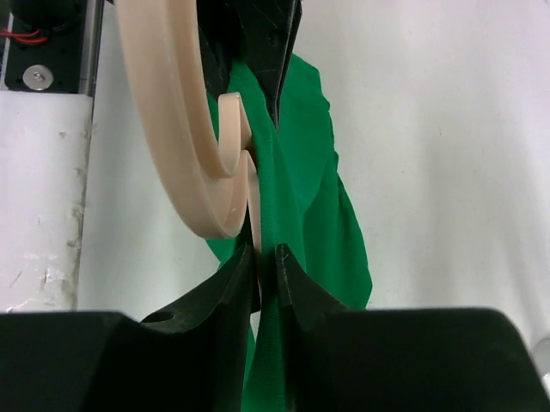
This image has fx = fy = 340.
the spot at [393, 166] depth from viewpoint:
42 centimetres
the white table located at [447, 129] observed depth:
44 centimetres
depth to the spot at [217, 258]:
35 centimetres
distance from camera to the spot at [528, 198]:
44 centimetres
estimated depth of the spot at [81, 27]:
39 centimetres
